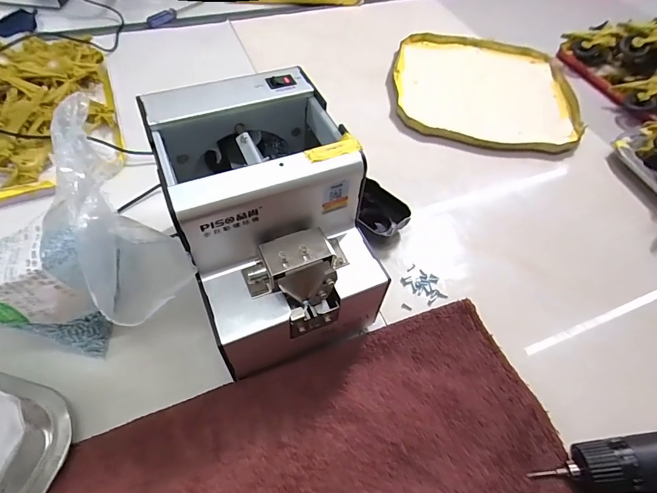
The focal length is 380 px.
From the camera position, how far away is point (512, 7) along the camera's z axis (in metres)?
0.696

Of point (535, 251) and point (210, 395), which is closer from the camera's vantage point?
point (210, 395)

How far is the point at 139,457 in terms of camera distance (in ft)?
0.864

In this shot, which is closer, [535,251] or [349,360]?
[349,360]

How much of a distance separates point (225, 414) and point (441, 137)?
395 mm

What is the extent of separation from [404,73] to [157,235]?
0.454 m

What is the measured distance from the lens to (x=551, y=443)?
283mm

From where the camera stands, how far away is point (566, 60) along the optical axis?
0.588 meters

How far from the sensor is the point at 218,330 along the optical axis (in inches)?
9.59

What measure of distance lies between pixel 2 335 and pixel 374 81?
51.7 cm

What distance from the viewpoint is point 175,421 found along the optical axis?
0.276 meters

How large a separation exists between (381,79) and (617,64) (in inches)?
13.77

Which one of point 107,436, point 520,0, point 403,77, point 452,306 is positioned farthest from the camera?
point 520,0

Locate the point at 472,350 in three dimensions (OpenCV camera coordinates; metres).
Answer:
(0.123, 0.089, 0.325)

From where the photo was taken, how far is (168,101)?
10.71 inches

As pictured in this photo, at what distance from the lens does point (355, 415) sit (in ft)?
0.942

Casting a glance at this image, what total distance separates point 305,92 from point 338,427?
25.3cm

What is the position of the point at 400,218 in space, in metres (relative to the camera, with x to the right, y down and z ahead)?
(0.073, -0.029, 0.386)

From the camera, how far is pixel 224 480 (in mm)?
261

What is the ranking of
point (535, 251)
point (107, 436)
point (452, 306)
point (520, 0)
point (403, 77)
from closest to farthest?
point (107, 436) < point (452, 306) < point (535, 251) < point (403, 77) < point (520, 0)

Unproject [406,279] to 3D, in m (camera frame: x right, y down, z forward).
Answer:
(0.075, 0.032, 0.365)

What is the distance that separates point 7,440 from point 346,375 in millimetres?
244

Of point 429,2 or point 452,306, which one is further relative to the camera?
point 429,2
